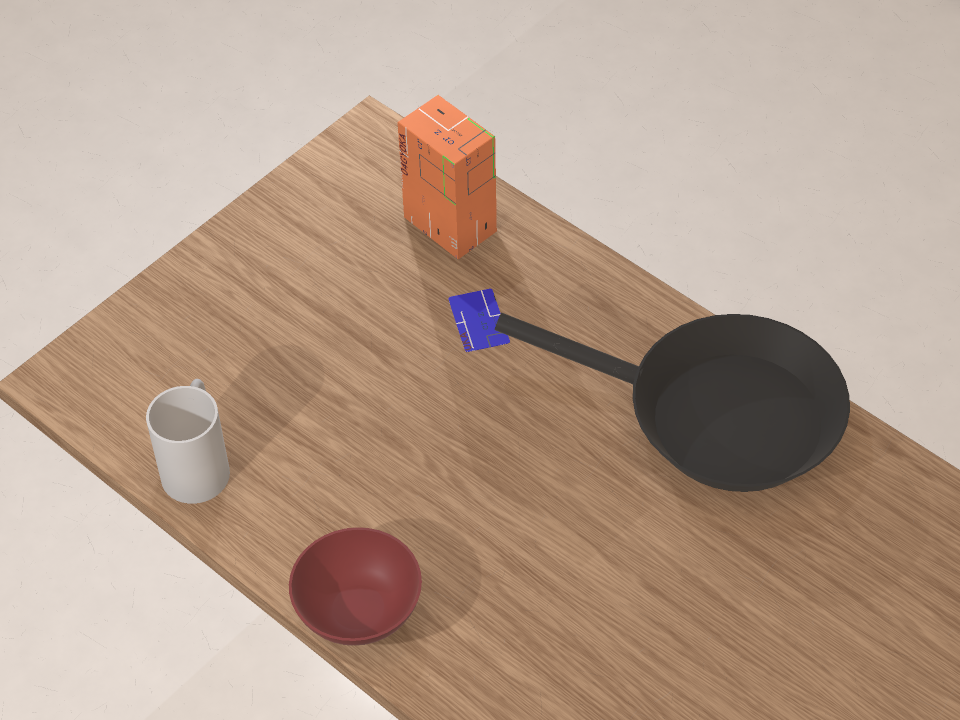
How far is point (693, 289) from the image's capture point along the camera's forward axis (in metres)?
3.415

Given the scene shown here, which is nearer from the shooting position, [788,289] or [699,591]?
[699,591]

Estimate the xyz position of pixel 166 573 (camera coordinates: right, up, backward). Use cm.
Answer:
(-47.4, -32.3, -308.6)

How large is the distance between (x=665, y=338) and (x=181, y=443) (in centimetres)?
56.1

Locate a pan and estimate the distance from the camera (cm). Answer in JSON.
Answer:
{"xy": [725, 397], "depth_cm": 231.1}

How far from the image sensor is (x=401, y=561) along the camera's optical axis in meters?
2.149

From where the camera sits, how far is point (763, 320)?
2.329 metres

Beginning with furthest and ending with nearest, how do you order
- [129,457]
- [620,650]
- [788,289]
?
[788,289]
[129,457]
[620,650]

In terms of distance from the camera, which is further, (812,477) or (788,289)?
(788,289)

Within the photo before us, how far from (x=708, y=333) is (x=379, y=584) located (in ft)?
1.598

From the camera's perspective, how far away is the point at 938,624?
2128 mm

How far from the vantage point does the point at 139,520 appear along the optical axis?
3147 millimetres

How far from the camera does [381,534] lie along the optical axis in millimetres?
2149

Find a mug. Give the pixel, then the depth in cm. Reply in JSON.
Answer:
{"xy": [191, 459], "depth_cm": 217.6}

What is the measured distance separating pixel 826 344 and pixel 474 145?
1.171 metres

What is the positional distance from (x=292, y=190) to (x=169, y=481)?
473mm

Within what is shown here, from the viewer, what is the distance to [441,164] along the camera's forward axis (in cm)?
234.5

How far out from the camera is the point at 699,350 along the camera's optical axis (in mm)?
2341

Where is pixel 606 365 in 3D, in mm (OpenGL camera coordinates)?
(142, -6, -2287)
